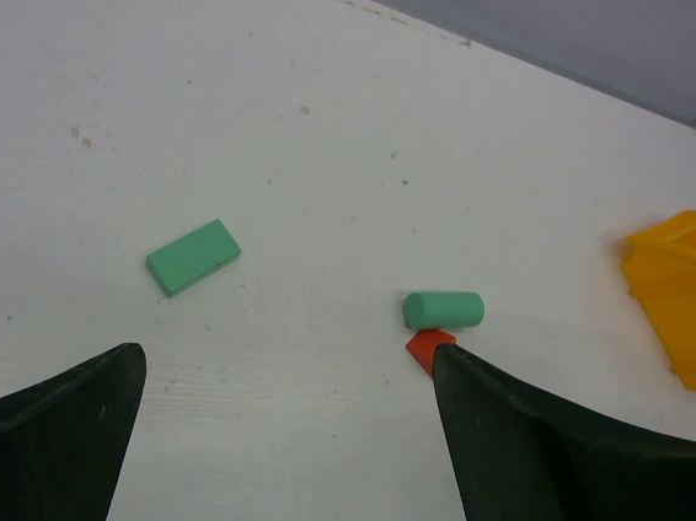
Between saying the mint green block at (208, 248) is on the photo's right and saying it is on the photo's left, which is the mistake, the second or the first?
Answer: The first.
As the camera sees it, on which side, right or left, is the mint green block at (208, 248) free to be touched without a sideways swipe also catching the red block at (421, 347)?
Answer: Left.
